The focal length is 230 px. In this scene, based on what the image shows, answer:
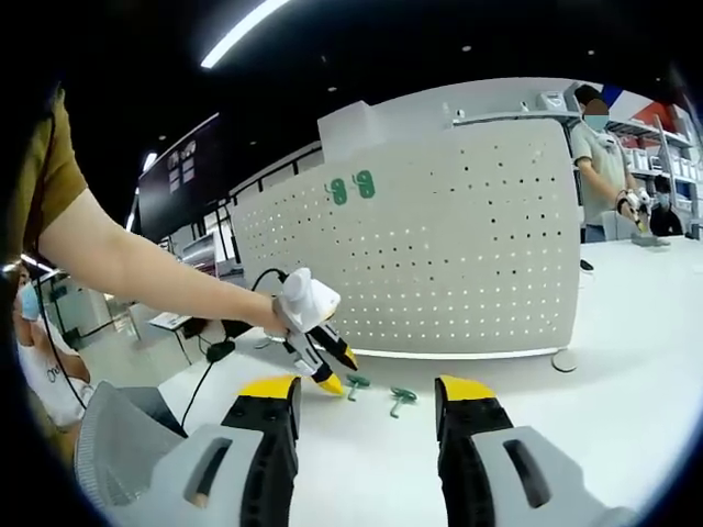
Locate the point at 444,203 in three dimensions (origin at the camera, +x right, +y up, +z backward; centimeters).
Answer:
(11.3, 9.5, -30.8)

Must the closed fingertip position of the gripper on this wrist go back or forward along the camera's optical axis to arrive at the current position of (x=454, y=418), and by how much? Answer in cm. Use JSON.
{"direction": "back", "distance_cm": 6.0}

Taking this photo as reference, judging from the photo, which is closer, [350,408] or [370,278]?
[350,408]

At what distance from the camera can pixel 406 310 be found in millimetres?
385

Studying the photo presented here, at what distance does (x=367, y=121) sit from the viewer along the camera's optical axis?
251.7cm

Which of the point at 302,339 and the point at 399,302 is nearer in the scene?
the point at 302,339

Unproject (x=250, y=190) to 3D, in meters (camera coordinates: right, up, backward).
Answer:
(-2.532, 1.779, -4.532)

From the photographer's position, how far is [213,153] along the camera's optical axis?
0.581m

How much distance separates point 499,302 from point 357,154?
321mm

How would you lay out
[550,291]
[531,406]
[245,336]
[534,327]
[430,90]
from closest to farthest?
[531,406] → [550,291] → [534,327] → [245,336] → [430,90]

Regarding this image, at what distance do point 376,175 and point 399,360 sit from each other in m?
0.326

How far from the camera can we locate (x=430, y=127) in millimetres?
2386

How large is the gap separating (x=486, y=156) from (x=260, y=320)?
1.268 feet

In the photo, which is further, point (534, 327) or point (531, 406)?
point (534, 327)

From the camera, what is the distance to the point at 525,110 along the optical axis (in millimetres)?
1424

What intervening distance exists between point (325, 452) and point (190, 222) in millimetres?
850

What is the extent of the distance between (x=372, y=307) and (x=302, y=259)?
6.67 inches

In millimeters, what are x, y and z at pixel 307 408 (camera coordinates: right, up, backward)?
(-92, -223, -317)

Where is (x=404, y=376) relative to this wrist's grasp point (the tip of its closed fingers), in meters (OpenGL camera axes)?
(0.056, -0.123, -0.232)

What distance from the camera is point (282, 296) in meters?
0.285

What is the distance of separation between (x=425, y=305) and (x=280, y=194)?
0.348m

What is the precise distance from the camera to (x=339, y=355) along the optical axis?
371mm

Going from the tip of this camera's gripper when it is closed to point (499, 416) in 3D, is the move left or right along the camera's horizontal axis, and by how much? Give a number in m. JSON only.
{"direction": "right", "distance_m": 0.038}

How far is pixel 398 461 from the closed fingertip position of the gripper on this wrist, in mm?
182

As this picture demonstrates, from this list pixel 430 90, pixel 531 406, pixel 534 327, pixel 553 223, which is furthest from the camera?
pixel 430 90

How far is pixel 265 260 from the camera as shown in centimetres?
50.7

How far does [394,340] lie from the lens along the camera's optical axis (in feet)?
1.359
